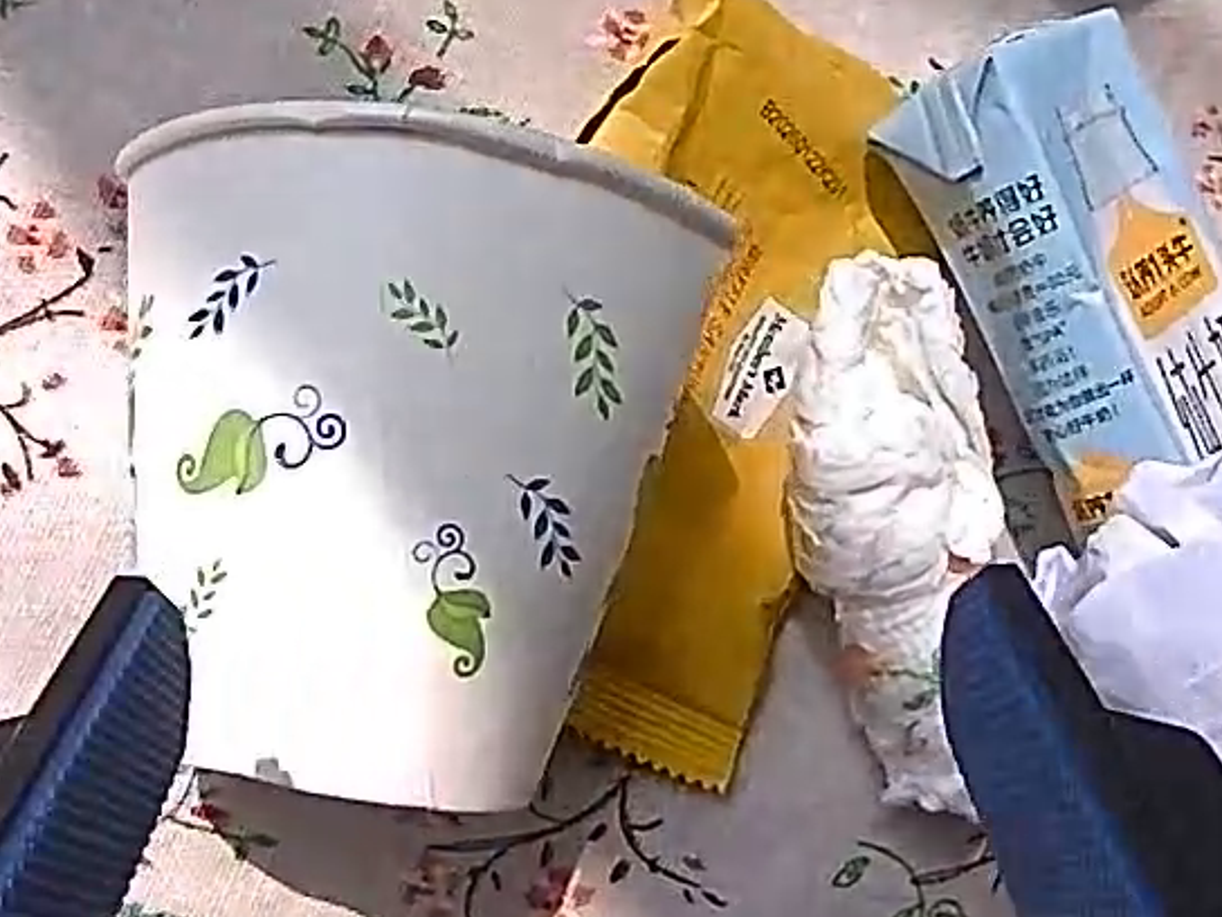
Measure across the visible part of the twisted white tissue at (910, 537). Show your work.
Actual size ~ 3.4 cm
Endpoints: (795, 563), (1002, 518)
Size in the image = sqrt((1002 - 795)**2 + (563 - 518)**2) = 212 px
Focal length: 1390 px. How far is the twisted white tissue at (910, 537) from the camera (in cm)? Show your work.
Depth = focal length * actual size / size in the image = 1390 * 3.4 / 212 = 22.3 cm
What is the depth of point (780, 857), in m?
0.21
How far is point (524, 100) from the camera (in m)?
0.24
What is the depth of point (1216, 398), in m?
0.22
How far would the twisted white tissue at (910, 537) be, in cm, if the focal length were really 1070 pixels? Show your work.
Depth = focal length * actual size / size in the image = 1070 * 3.4 / 212 = 17.2 cm
